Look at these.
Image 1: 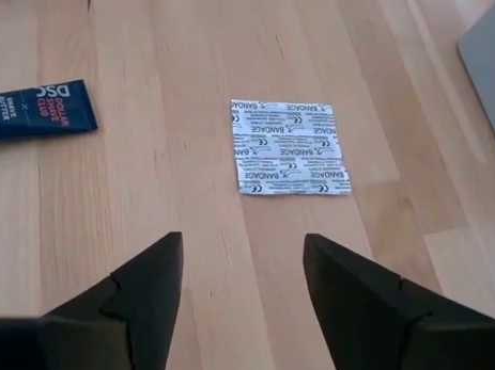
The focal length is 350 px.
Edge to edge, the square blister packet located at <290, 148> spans 90 mm.
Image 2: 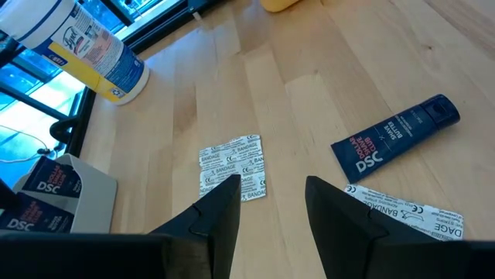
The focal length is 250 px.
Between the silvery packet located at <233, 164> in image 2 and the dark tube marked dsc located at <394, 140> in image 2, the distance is 177 mm.
